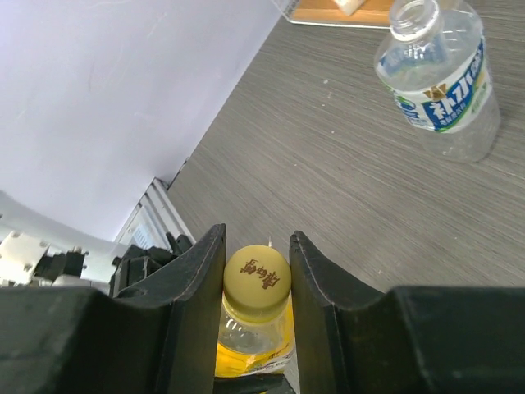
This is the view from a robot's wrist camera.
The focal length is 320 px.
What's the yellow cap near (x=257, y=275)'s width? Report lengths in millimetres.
26mm

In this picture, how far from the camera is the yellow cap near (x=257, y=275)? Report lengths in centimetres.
12.5cm

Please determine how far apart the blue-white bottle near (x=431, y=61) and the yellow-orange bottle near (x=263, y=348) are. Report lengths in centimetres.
21.7cm

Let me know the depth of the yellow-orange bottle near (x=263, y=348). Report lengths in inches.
6.4in

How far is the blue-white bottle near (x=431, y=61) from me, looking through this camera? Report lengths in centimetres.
22.3cm

